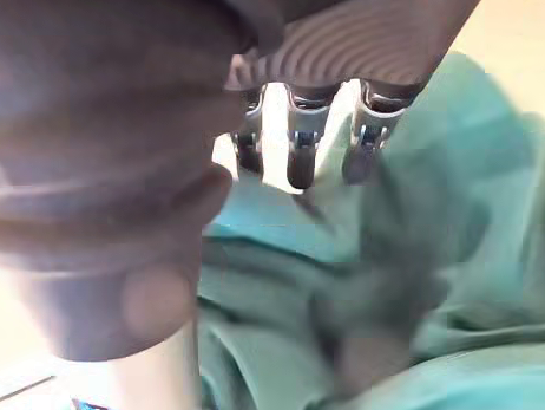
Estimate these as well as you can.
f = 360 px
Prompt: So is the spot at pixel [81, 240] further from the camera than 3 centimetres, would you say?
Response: yes

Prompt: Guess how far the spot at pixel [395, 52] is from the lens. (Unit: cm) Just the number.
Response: 8.6

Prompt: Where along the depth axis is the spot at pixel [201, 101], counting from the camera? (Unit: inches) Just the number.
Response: 2.7

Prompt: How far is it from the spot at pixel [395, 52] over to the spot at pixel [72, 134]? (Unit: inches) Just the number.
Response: 2.8

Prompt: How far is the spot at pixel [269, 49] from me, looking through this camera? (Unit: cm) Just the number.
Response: 8.0

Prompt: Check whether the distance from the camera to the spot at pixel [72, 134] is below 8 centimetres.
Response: yes

